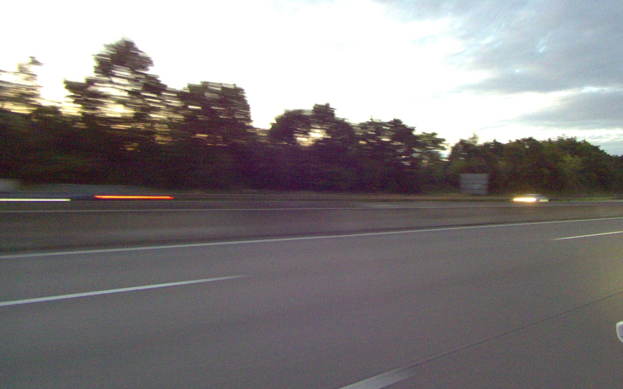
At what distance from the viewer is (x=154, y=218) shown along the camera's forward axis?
8.89 metres

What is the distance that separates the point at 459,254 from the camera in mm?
8138

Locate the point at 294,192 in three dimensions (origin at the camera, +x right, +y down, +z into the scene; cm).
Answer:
(-203, -24, 4041)

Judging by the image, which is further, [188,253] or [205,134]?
[205,134]

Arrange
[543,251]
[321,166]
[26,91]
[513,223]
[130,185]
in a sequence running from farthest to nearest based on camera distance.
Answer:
[321,166] → [130,185] → [26,91] → [513,223] → [543,251]

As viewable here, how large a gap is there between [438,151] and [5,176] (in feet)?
171

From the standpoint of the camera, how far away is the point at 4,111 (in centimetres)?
2773

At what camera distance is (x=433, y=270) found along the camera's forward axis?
21.2ft

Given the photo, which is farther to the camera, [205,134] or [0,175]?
[205,134]

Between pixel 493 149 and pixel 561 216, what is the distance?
4883cm

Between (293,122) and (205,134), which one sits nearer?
(205,134)

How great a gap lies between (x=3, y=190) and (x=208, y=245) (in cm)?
2646

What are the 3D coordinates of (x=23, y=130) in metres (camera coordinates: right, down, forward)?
(-27.73, -5.87, 32.14)

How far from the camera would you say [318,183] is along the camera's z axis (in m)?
42.0

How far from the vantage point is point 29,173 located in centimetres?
2890

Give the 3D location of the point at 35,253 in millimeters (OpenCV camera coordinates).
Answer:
(-5845, 1198, 7094)

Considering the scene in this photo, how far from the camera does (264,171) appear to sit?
126 ft

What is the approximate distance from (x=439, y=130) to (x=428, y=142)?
2.26 meters

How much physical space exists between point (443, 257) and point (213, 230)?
616 cm

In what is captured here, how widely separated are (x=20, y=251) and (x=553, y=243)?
14.3 meters

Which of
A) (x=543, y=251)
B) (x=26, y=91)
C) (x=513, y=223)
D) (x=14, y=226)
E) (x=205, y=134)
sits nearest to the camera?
(x=14, y=226)

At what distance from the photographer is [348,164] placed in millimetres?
46923

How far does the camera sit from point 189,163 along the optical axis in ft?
116
